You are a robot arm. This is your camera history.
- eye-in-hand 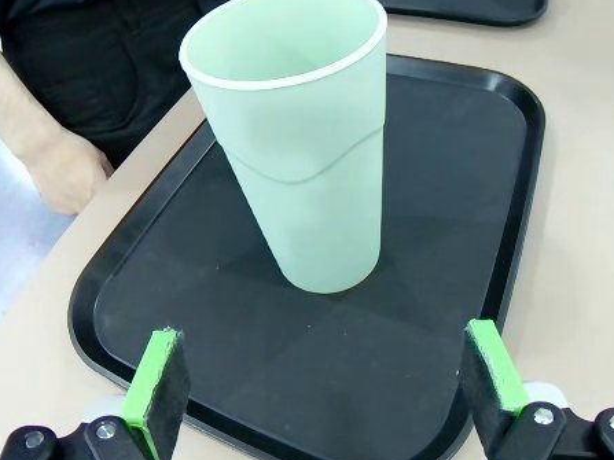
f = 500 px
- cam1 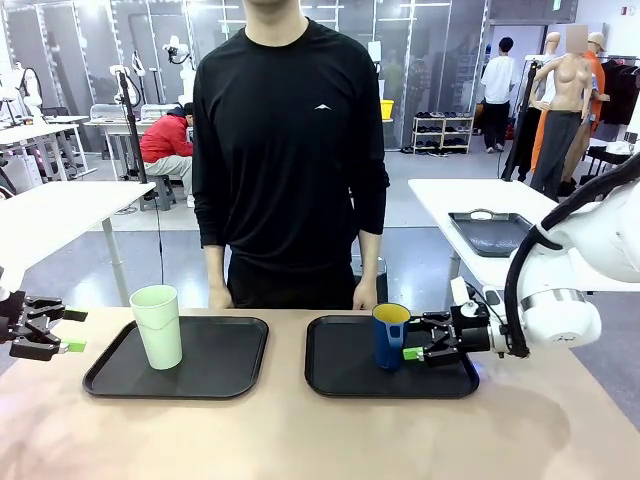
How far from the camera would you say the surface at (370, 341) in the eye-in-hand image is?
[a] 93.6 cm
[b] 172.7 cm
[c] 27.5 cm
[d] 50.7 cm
c
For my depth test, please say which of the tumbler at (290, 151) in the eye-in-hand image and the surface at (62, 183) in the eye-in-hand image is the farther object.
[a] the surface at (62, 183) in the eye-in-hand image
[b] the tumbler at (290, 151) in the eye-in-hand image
a
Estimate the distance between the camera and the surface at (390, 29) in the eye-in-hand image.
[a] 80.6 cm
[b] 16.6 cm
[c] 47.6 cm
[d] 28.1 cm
c
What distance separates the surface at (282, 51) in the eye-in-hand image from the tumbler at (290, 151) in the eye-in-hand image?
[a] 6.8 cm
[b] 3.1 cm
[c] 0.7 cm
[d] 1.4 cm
a
